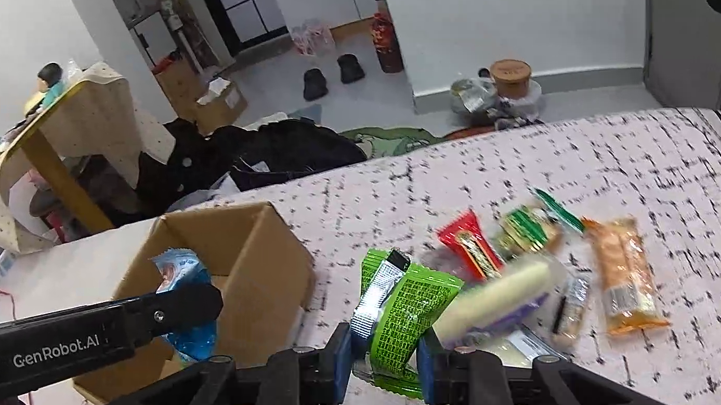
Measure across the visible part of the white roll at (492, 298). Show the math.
True size ≈ 2.5 cm
Edges: (484, 283), (503, 317)
Apparent size = √((503 − 484)² + (317 − 283)²) = 39 px
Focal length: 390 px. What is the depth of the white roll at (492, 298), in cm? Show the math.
Distance = focal length × true size / apparent size = 390 × 2.5 / 39 = 25.0 cm
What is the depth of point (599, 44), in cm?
112.8
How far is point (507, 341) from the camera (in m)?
0.244
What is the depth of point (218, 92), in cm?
174.5
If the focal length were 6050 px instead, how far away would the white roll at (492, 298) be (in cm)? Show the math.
Distance = focal length × true size / apparent size = 6050 × 2.5 / 39 = 387.8 cm
